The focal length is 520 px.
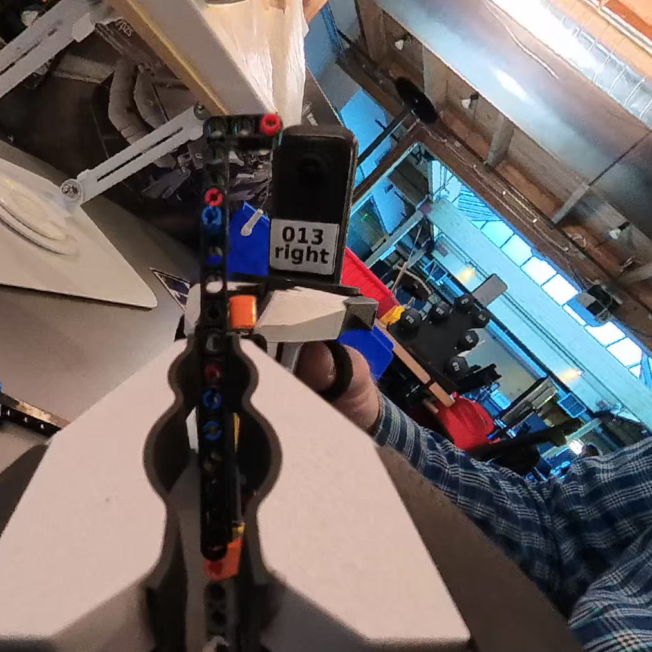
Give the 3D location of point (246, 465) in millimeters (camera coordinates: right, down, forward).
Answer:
(-17, 29, 103)

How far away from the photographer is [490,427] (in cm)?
239.3

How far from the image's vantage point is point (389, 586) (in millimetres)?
69

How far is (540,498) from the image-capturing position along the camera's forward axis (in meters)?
0.406

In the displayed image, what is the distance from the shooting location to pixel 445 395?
1.912m

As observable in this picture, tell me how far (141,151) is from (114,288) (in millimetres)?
115

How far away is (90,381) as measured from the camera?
0.268m

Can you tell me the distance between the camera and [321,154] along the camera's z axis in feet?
0.979

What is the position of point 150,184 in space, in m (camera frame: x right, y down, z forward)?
(-0.218, -0.167, 0.624)

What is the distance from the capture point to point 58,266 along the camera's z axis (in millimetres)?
342

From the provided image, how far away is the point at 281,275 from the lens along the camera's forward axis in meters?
0.327

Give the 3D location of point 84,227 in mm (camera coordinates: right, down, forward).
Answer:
(-218, -87, 445)

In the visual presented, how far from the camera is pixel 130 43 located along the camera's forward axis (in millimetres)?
493
